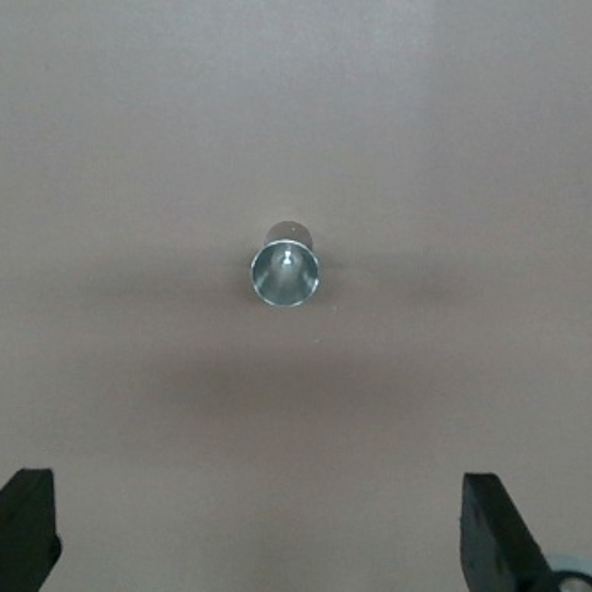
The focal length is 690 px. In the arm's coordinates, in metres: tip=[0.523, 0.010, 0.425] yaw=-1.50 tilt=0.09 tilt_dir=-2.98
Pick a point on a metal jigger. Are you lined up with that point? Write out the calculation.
Metal jigger: pixel (286, 268)
Where the gripper would land: (289, 204)
Gap right in the picture: about -0.002 m
Gap up in the picture: about -0.031 m
Picture right, in the arm's axes = (cos(yaw), sin(yaw)) = (cos(-1.50), sin(-1.50)) = (0.071, -0.997)
Picture up, in the arm's axes = (-sin(yaw), cos(yaw)) = (0.997, 0.071)
Move = gap right * picture right + gap up * picture up = -0.002 * (0.071, -0.997) + (-0.031) * (0.997, 0.071) = (-0.031, 0.000) m
Target = tip + move = (0.523, 0.010) + (-0.031, 0.000) = (0.492, 0.010) m
Length of the move = sqrt((-0.031)^2 + 0.000^2) = 0.031 m
Lined up (within 0.02 m)? 0.031 >= 0.02, so no
